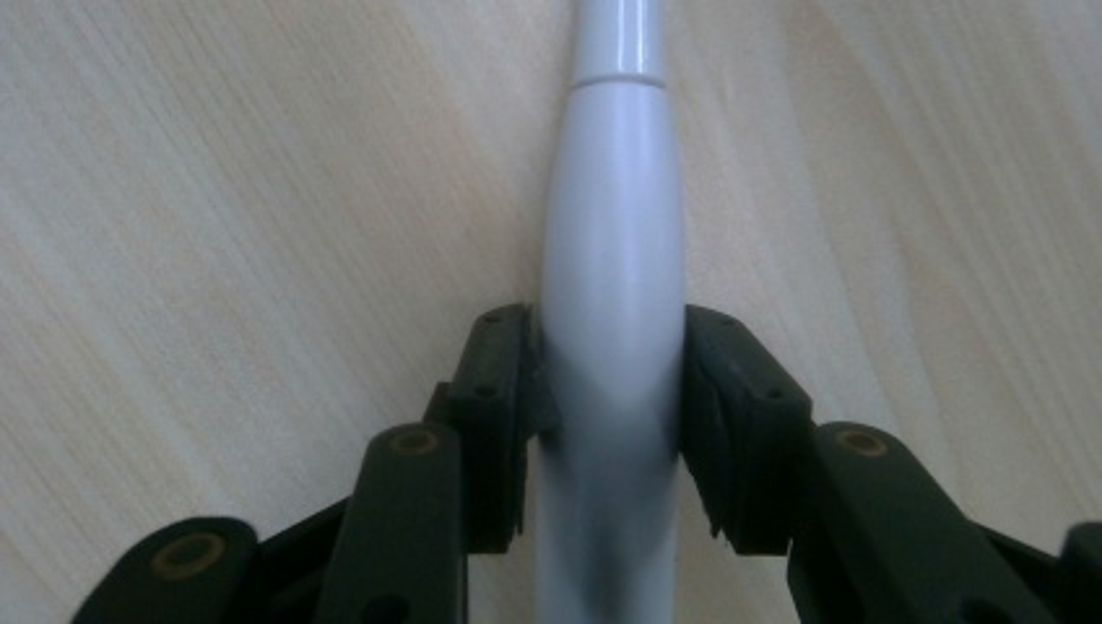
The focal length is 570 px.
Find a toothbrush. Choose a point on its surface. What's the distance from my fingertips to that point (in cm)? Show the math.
Where the fingertips would meet: pixel (594, 344), depth: about 11.2 cm
Toothbrush: pixel (614, 253), depth: about 8.2 cm
Forward = object depth - fingertip depth = 8.2 - 11.2 = -3.0 cm
Right of the fingertips: about 0.1 cm
Down from the fingertips: about -1.5 cm
Distance = sqrt(forward^2 + right^2 + down^2) = sqrt((-3.0)^2 + 0.1^2 + (-1.5)^2) = 3.4 cm
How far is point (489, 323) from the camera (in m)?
0.089
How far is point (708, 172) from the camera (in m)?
0.114
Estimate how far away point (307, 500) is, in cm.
11.8
